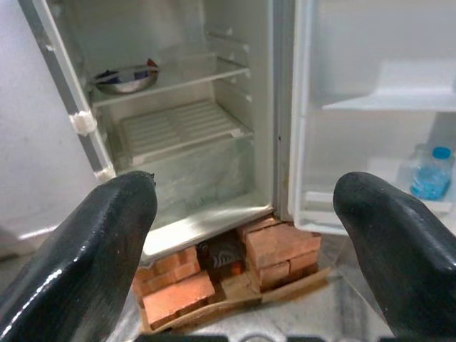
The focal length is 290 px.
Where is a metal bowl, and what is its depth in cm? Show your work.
Pixel: (126, 77)
Opposite edges: (96, 87), (158, 71)
Apparent span = sqrt((158 - 96)^2 + (87 - 71)^2) = 64 px
Real span ≈ 14.2 cm
Distance = focal length * real span / apparent span = 290 * 14.2 / 64 = 64.3 cm
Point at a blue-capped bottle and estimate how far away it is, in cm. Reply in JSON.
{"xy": [428, 176], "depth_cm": 63.1}
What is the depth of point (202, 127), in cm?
82.3
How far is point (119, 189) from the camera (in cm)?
7.6
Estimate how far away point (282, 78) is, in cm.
62.4
